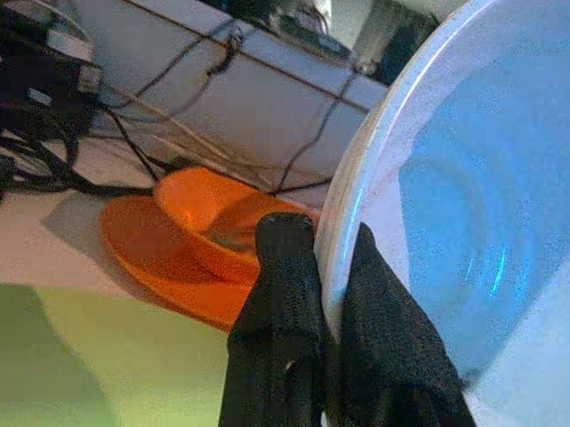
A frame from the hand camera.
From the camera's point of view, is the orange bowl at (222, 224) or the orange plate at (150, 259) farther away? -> the orange bowl
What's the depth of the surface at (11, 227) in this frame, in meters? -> 0.299 m
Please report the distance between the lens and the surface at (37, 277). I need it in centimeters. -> 26.1 cm
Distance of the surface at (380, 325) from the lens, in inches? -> 2.4 in
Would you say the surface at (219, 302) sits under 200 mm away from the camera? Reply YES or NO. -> NO
